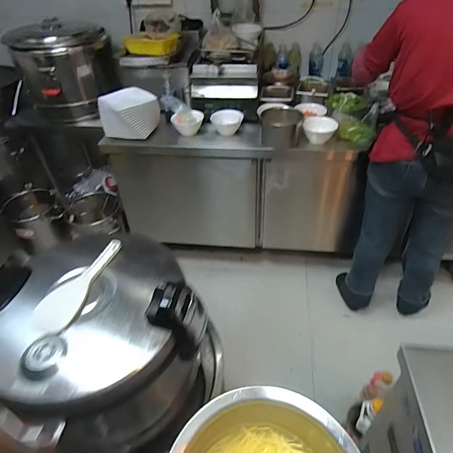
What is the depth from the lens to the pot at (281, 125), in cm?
151.6
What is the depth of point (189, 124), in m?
1.555
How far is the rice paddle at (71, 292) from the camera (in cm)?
76.0
